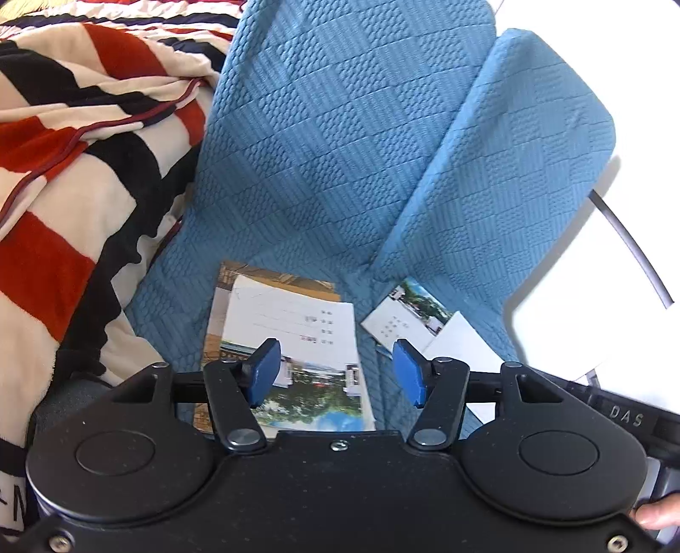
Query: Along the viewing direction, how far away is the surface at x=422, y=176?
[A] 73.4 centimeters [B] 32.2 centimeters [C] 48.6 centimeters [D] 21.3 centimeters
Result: [C]
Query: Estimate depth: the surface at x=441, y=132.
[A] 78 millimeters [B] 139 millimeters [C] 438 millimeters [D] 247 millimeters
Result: [C]
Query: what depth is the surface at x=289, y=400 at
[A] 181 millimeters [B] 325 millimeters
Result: [B]
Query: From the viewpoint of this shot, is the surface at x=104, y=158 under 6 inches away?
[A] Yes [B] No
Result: [B]
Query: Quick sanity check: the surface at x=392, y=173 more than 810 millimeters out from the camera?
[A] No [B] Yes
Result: [A]
